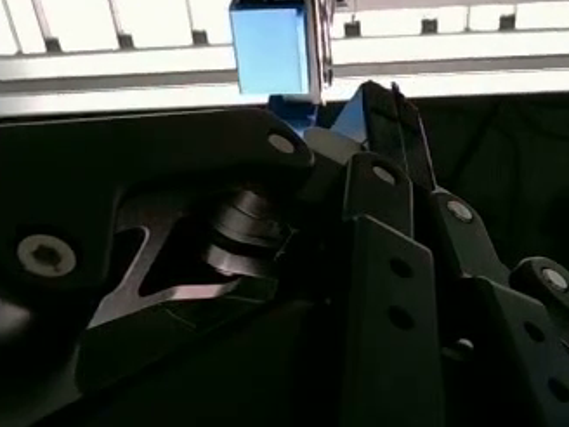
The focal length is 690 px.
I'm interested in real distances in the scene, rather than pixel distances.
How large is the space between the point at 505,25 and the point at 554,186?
3.727ft

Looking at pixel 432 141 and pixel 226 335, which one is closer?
pixel 226 335

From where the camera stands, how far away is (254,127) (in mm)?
116

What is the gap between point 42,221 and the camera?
78 millimetres

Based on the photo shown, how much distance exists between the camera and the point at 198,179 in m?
0.102

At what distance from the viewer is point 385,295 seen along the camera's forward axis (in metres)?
0.088

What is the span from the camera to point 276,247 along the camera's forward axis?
11.7 cm

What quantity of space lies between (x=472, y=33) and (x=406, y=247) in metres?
0.276

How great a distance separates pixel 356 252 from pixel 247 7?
11.2cm

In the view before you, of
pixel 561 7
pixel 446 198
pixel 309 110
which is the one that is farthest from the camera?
pixel 561 7

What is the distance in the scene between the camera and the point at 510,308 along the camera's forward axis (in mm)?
97

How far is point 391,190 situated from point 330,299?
33 millimetres

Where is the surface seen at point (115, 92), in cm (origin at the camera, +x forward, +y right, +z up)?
(38.2, -9.3, 6.7)

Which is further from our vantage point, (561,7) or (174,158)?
(561,7)

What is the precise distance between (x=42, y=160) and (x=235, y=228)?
0.036m

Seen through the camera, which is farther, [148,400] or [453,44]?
[453,44]

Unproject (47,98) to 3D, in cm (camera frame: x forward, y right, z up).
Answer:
(38.6, -13.1, 6.4)

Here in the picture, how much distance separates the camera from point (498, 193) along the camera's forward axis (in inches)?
55.29

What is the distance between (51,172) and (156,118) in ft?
0.078

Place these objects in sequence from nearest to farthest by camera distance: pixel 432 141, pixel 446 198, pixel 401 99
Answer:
pixel 446 198 < pixel 401 99 < pixel 432 141

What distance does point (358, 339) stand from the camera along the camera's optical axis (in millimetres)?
78

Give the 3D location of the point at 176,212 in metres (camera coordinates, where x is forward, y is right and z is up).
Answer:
(0.103, -0.016, 0.000)

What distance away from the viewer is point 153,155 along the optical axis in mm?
98
